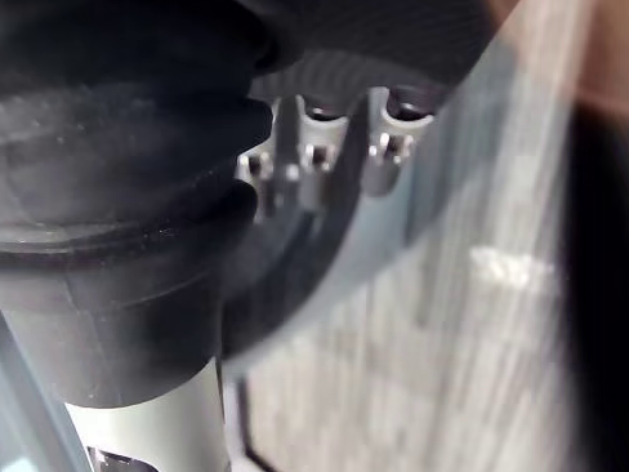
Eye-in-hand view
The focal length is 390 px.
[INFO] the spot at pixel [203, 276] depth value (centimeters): 6.2
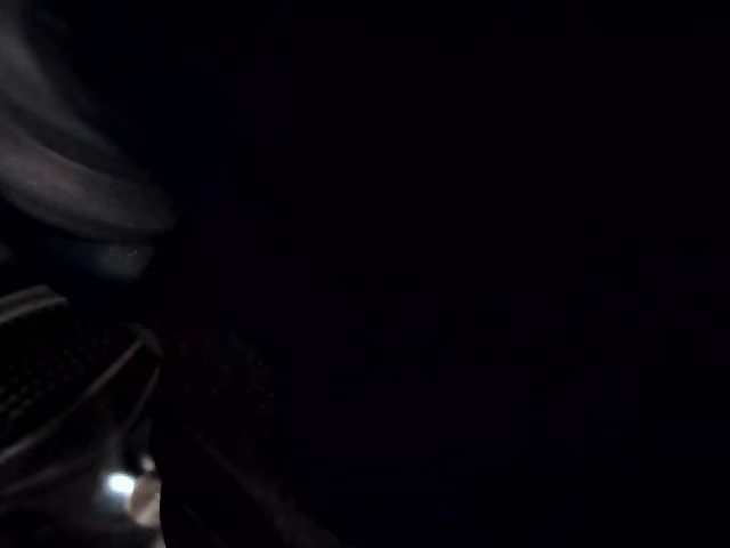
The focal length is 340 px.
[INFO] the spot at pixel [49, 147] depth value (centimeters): 4.8
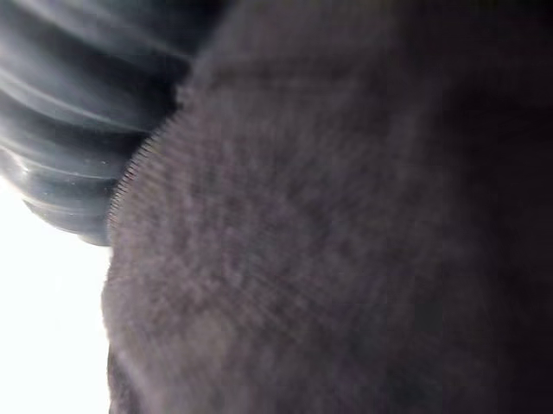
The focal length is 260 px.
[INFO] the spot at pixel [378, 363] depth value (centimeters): 4.9
